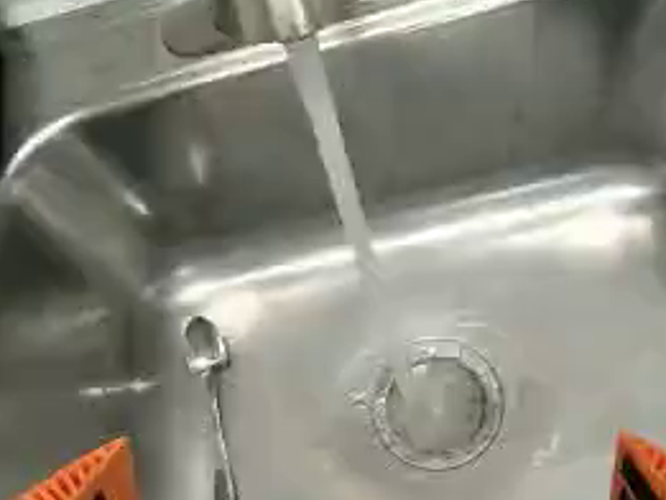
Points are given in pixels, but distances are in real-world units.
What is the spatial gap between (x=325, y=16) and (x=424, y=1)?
10.17 inches

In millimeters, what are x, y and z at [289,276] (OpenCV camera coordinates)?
(-40, 27, 577)

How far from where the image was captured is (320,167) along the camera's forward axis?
0.517 m

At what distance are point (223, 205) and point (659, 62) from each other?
358 millimetres

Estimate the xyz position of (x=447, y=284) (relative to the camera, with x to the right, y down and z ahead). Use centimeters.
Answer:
(10.5, 3.2, 54.8)

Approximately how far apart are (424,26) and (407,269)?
0.216 m

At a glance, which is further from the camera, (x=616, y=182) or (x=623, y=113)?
(x=616, y=182)

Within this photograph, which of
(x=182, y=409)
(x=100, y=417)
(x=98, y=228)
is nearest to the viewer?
(x=100, y=417)

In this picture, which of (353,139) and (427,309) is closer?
(353,139)

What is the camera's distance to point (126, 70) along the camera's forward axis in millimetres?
462

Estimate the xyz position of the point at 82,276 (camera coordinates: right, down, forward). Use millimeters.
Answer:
(-190, 22, 478)

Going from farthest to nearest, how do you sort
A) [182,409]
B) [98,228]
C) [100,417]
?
[182,409]
[98,228]
[100,417]

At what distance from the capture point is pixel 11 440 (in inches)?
14.71

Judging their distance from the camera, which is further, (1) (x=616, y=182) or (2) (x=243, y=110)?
(1) (x=616, y=182)

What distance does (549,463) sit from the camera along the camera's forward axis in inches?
18.32

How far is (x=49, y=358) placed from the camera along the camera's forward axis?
1.388 ft

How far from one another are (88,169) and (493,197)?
0.337 metres

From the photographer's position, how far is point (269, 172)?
515mm

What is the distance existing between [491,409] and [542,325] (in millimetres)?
86

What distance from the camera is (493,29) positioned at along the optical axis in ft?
1.416

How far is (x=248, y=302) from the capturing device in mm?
579

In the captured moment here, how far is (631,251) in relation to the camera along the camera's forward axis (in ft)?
1.695

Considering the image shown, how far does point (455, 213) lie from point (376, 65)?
169 millimetres
